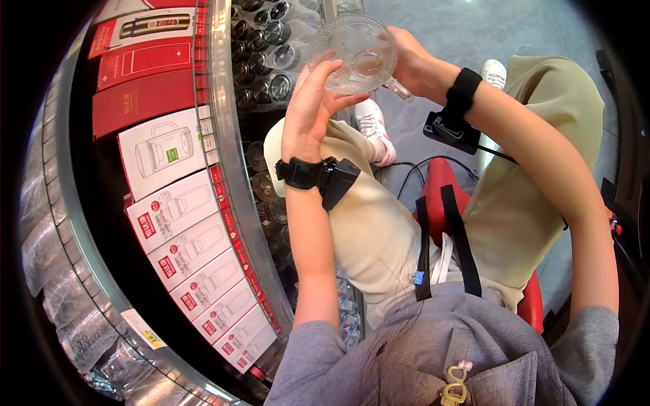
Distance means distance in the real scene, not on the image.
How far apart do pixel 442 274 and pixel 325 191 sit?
25.5 centimetres

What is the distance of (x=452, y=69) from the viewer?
145mm

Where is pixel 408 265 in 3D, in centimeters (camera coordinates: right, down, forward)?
(13.6, 9.2, 38.4)

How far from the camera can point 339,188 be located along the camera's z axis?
10.52 inches

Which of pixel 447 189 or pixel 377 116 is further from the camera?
pixel 377 116

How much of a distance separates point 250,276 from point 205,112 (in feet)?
1.197

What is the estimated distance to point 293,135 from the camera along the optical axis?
8.22 inches

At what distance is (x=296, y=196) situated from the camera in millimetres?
256

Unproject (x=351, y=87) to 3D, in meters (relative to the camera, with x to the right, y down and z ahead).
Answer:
(0.016, -0.174, 0.238)

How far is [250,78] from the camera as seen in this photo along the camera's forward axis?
0.467m

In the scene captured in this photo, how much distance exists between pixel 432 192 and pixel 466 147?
12.48 inches

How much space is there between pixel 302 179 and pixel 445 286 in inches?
11.82

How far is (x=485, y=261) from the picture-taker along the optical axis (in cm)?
29.2

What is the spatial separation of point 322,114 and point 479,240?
324 mm

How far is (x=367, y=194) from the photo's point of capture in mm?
334

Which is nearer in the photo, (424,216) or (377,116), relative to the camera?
(424,216)

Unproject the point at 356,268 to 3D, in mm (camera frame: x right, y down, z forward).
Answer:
(31, 93, 377)

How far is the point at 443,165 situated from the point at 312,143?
1.844ft

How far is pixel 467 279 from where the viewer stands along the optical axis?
309 millimetres

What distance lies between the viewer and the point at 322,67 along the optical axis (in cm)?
18.0
